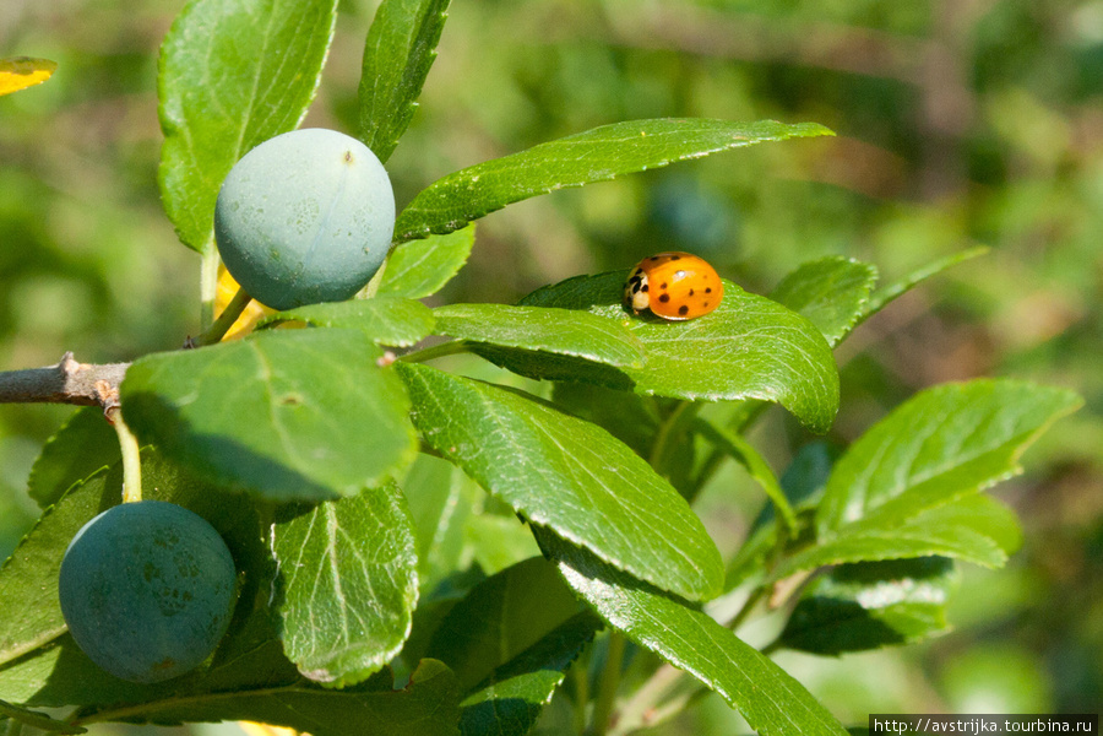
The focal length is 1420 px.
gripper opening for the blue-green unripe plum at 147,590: 1.2 cm.
